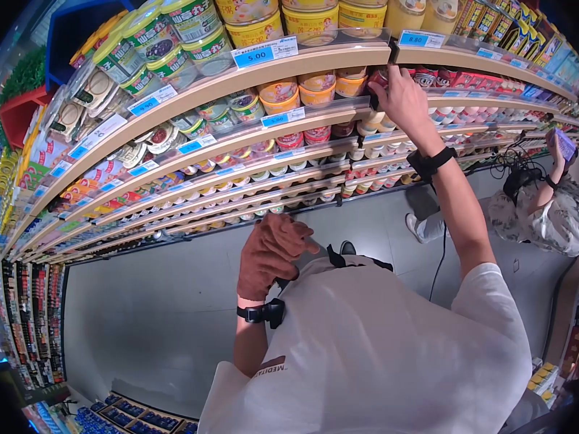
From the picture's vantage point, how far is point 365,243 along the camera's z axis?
1470 mm

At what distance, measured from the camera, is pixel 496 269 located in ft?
0.767

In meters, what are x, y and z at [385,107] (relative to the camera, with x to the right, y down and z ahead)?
(0.184, -0.211, 0.360)

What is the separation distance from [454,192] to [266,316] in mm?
459

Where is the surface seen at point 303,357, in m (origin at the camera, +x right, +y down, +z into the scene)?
(0.017, 0.185, 0.251)

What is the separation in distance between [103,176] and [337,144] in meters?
0.705

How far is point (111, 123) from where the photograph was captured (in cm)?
27.5

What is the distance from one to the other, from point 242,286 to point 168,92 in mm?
400

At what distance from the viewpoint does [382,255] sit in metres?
1.447

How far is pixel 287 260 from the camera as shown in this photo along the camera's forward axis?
49.8 cm

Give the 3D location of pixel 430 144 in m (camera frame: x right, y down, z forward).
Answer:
(0.252, -0.131, 0.324)

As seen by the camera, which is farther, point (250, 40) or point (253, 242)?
point (253, 242)

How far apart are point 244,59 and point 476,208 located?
462mm

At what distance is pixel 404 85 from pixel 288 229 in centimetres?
38.6

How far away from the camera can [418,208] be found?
132.0cm

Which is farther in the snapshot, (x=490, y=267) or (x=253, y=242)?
(x=253, y=242)

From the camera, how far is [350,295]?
0.357 metres

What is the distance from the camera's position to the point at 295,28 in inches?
9.62

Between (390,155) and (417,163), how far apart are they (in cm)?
50.9

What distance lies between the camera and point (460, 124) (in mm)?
576
